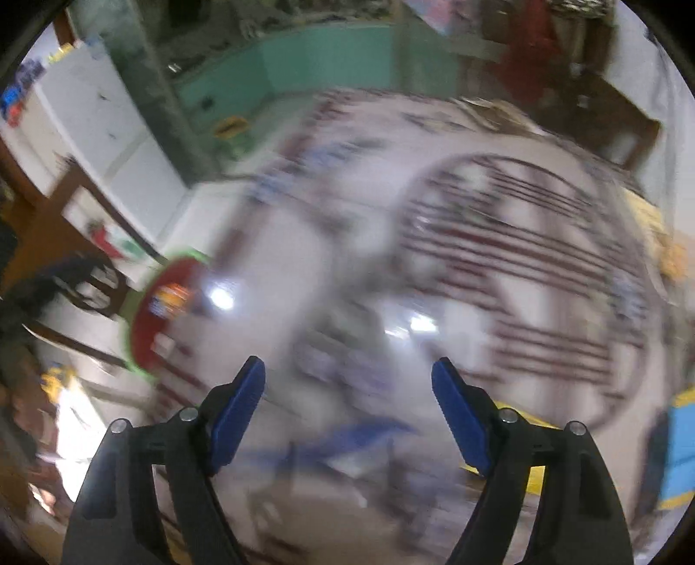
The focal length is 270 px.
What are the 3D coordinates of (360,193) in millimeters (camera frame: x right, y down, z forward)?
(17, -133, 342)

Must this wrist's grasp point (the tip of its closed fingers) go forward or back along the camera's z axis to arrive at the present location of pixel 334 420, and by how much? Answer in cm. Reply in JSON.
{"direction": "forward", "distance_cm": 9.6}

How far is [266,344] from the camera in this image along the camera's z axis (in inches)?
10.36

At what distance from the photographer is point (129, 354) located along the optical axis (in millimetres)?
346

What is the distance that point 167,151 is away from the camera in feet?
4.140

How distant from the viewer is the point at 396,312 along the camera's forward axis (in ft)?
0.867

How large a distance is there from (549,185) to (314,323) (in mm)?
434

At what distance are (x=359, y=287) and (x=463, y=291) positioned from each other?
4.37 inches

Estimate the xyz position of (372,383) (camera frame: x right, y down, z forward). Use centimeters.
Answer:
(2.2, 8.3, 23.7)

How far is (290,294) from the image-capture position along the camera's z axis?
0.936ft

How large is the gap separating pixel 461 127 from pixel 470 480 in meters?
0.549

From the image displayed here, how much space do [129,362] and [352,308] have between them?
400 millimetres

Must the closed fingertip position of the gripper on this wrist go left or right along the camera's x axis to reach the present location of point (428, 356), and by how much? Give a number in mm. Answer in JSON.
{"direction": "right", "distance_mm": 75}

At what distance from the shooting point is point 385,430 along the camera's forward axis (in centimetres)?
21.6

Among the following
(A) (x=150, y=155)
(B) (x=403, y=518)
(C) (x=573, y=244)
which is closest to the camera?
(B) (x=403, y=518)

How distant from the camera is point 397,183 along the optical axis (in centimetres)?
34.5

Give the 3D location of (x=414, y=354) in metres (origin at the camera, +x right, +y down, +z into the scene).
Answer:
(0.063, 0.058, 0.244)

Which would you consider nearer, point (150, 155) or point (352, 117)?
point (352, 117)

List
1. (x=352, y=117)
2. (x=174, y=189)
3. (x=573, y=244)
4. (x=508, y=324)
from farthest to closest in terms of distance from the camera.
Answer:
1. (x=174, y=189)
2. (x=352, y=117)
3. (x=573, y=244)
4. (x=508, y=324)

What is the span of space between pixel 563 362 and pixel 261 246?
384mm

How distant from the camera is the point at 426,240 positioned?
29.9 centimetres

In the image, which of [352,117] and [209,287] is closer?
[209,287]

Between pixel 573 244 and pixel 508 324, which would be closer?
pixel 508 324

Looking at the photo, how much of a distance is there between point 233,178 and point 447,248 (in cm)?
171.6

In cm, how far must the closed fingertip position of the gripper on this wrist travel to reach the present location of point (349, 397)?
11.9

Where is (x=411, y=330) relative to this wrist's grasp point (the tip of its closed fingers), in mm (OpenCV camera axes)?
(61, 0, 125)

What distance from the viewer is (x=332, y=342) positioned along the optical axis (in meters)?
0.258
